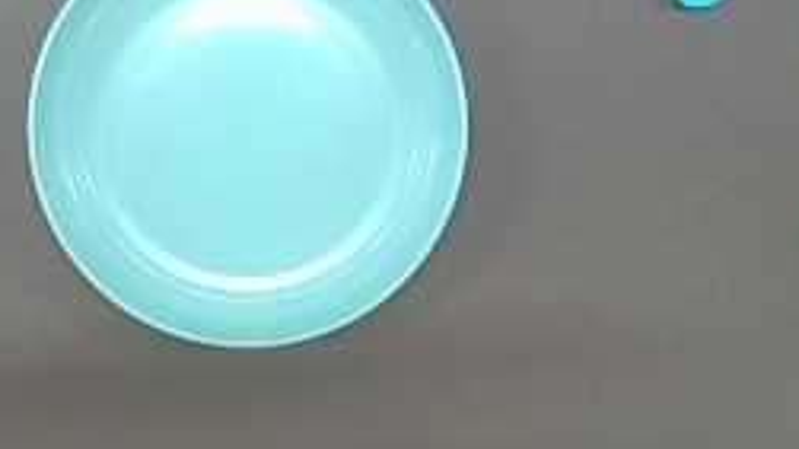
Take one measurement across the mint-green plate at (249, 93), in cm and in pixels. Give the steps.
Physical span ~ 19.6 cm
Edge pixels: (30, 127), (466, 127)
Span in pixels = 466 - 30 = 436 px
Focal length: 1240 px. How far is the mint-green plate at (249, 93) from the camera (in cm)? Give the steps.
Distance = focal length * physical span / span in pixels = 1240 * 19.6 / 436 = 55.7 cm
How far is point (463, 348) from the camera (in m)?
0.597
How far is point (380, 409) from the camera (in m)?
0.601
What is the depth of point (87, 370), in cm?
59.7
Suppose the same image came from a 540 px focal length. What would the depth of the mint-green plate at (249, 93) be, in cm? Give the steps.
Distance = focal length * physical span / span in pixels = 540 * 19.6 / 436 = 24.3 cm
